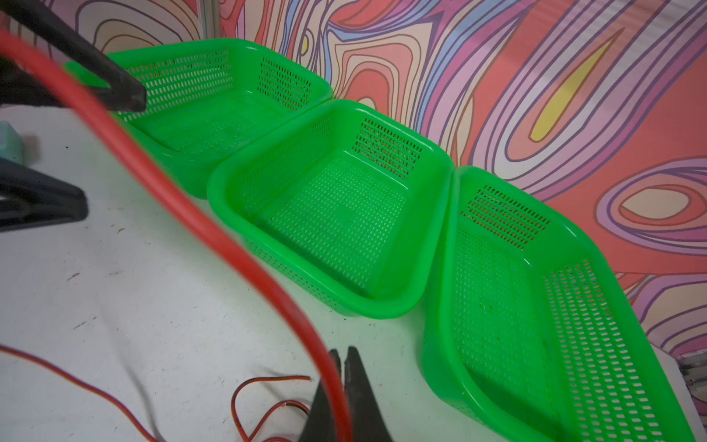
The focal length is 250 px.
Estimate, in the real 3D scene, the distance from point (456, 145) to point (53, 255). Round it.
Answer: 0.61 meters
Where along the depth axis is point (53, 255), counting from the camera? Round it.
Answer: 0.27 meters
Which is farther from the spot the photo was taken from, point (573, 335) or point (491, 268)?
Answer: point (491, 268)
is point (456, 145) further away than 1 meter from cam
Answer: no
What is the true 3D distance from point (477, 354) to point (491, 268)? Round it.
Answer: 0.16 meters
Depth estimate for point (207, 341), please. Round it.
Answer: 0.26 meters
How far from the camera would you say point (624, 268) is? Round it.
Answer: 0.44 meters
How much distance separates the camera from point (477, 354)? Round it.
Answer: 0.33 meters
